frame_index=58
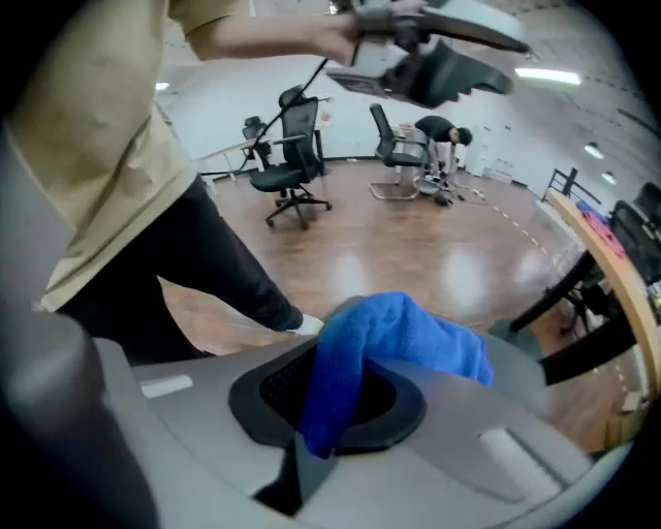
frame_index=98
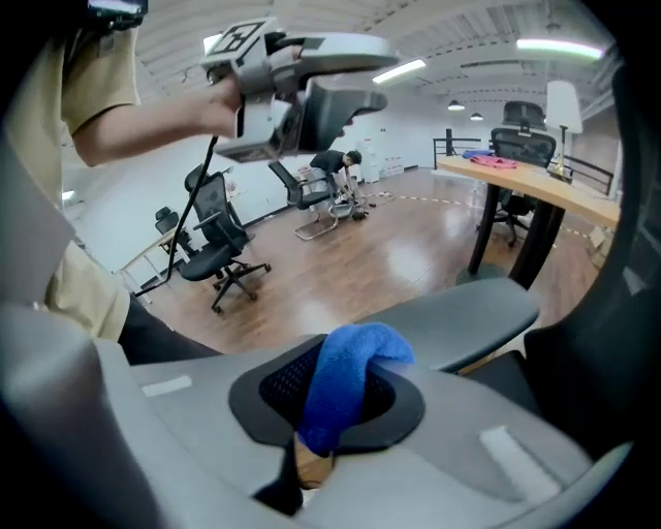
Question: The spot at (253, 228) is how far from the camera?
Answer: 2.8 m

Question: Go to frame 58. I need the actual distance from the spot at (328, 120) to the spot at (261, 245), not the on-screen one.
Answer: 2.2 m

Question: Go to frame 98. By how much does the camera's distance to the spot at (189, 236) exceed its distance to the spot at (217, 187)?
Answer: 1.2 m

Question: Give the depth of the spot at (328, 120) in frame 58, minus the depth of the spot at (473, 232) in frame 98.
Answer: 0.7 m

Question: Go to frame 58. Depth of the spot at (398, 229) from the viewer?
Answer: 1.2 m

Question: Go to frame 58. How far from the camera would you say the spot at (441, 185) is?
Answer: 1.7 m

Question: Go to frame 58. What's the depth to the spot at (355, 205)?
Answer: 1.6 m

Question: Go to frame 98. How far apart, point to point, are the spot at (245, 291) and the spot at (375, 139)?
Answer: 4.5 m

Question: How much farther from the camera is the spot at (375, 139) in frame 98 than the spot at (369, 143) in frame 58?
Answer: 0.8 m

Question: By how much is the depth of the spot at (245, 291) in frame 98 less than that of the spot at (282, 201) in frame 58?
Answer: 0.4 m

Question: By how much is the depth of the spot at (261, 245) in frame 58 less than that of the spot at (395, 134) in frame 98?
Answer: 2.4 m

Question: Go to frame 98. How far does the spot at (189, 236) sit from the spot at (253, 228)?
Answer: 1.2 m

